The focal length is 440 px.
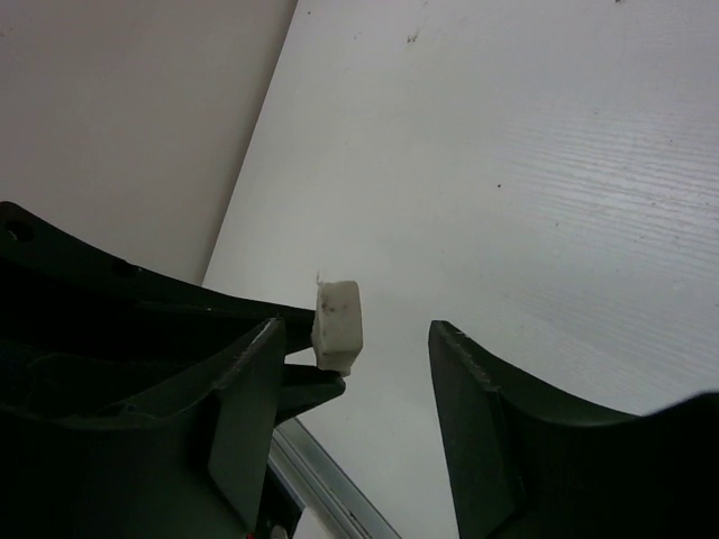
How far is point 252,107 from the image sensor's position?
27.05 inches

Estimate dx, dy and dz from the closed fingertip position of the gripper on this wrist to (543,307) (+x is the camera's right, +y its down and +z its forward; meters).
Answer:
(0.127, 0.006, 0.150)

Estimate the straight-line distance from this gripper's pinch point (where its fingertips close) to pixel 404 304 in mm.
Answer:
244

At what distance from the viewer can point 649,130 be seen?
27.1 centimetres

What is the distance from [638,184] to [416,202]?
0.18m

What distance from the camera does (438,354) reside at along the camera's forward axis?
13.5 cm

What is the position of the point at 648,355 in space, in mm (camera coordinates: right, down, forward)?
(167, 50, 250)

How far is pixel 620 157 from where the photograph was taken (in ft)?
0.92

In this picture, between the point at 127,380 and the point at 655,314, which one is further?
the point at 655,314

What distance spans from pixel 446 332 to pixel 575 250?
20.3 cm

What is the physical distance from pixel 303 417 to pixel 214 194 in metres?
0.40

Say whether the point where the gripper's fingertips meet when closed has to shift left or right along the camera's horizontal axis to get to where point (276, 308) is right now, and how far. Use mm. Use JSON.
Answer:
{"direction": "left", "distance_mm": 30}

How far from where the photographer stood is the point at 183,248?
0.69 metres

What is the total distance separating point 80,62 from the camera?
0.53 m

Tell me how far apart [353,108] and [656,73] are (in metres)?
0.30

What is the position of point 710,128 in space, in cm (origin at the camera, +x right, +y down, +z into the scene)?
(20.2, -7.9, 24.9)

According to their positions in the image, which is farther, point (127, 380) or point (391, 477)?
point (391, 477)

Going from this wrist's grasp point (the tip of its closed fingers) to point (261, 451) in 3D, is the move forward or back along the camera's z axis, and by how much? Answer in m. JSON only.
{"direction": "back", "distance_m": 0.032}

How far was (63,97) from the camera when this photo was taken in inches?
21.04

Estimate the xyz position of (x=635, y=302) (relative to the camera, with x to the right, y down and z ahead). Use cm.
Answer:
(16.5, 2.1, 25.9)

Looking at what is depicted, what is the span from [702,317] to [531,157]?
15.2 centimetres

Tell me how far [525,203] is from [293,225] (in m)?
0.30

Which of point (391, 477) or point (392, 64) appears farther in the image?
point (392, 64)

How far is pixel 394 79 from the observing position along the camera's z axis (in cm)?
45.6

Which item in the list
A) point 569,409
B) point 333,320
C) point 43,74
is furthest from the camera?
point 43,74

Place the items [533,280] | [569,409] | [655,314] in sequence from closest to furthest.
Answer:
[569,409] → [655,314] → [533,280]

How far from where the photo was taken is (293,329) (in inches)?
6.64
